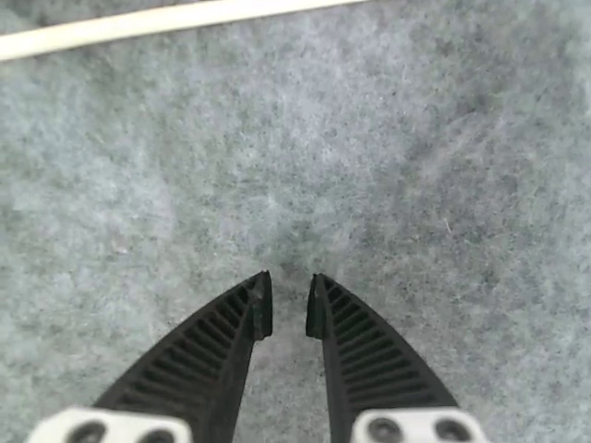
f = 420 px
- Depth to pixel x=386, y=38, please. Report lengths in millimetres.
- The distance from the camera to pixel x=386, y=38 is 129 mm.
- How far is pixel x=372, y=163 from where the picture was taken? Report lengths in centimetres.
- The z-distance from the camera to pixel x=372, y=163 is 13.3 cm.
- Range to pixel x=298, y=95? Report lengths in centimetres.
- The distance between the lens and pixel x=298, y=95 is 12.7 cm.
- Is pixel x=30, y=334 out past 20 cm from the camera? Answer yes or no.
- No
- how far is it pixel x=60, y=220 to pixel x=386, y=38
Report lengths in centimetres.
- The 3D distance between pixel x=60, y=220 and pixel x=386, y=38 comes to 11.2 cm.
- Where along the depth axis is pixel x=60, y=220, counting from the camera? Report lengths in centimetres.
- Relative to the camera, pixel x=60, y=220 sits at a depth of 12.1 cm.
